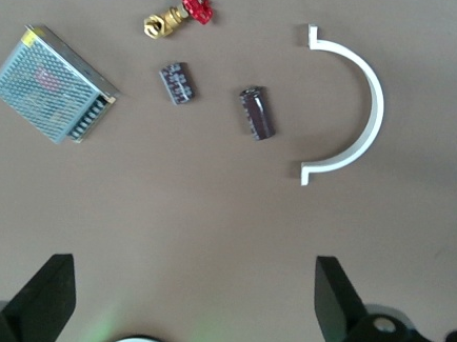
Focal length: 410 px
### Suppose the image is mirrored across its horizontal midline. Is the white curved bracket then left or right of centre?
Right.

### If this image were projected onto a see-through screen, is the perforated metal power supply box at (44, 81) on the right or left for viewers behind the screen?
Right.

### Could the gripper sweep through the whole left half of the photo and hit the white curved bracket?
No.

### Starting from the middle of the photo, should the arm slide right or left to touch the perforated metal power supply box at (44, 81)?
Left.

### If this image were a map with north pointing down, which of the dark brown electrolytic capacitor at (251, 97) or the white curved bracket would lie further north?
The white curved bracket.

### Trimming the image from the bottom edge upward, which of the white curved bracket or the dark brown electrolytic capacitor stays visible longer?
The dark brown electrolytic capacitor.

